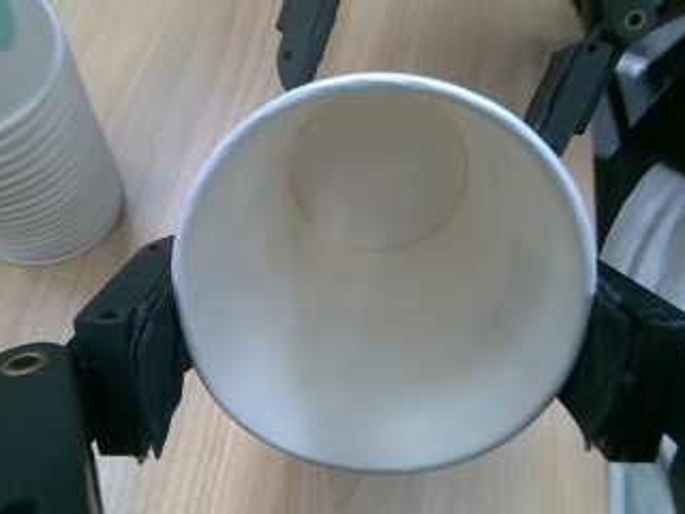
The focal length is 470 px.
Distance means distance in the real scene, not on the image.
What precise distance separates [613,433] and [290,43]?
125 mm

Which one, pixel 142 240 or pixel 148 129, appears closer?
pixel 142 240

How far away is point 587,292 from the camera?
8.1 centimetres

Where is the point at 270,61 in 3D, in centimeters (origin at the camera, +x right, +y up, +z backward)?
(-4.4, 11.8, -27.8)

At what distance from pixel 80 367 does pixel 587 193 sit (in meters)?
0.302

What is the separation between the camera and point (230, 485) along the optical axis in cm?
19.3

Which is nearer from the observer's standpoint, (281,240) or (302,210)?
(281,240)

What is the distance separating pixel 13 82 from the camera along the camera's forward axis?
0.411ft

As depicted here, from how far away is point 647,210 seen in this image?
11.46 inches

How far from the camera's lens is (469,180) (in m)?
0.137

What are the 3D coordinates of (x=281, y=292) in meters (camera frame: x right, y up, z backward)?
(-0.016, -0.009, -0.119)

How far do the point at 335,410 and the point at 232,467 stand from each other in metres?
0.124

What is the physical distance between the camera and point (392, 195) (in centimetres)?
14.8

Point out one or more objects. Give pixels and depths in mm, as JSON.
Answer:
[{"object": "cup", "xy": [379, 268], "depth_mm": 152}]

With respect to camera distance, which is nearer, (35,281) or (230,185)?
(230,185)

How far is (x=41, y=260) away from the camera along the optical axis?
0.201m

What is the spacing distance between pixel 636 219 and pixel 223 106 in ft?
0.831

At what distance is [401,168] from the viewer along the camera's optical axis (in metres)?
0.141
